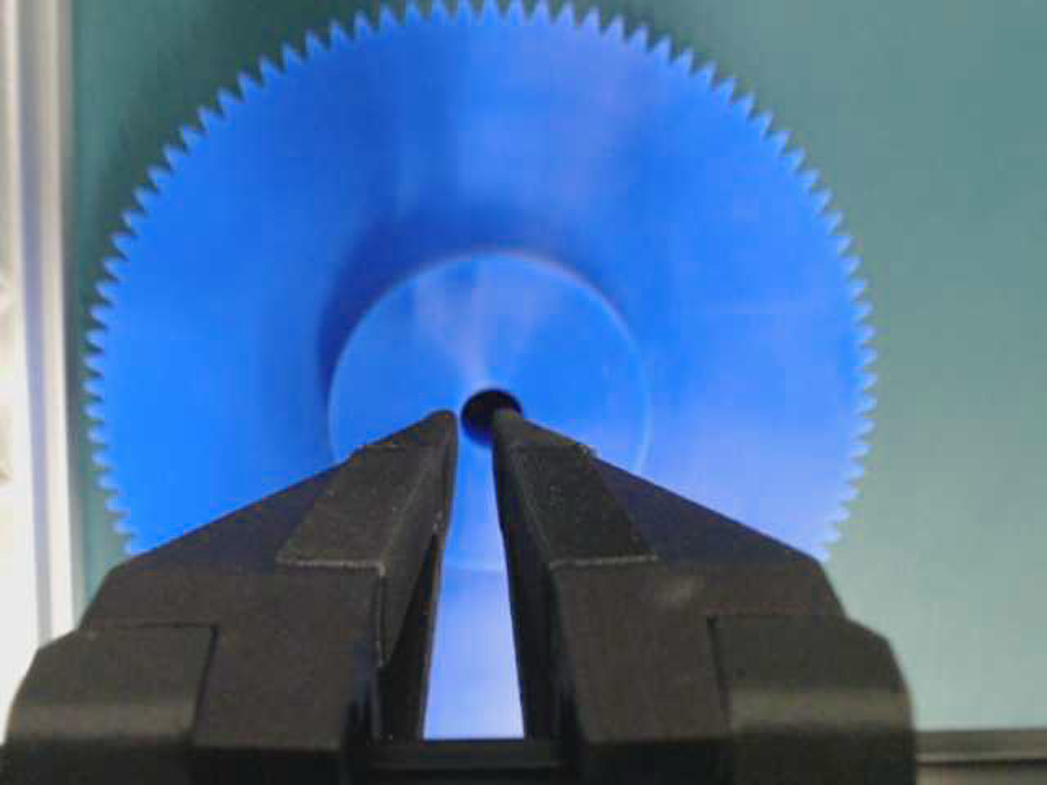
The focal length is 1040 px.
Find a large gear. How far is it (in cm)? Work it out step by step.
Location: (489, 213)
Edges: (110, 276), (861, 279)
Span in pixels = sqrt((861 - 110)**2 + (279 - 276)**2) = 751 px
Actual span ~ 15.1 cm
Depth = focal length * actual span / span in pixels = 1040 * 15.1 / 751 = 20.9 cm
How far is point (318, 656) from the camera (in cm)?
8.5
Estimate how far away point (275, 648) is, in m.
0.087
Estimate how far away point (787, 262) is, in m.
0.209
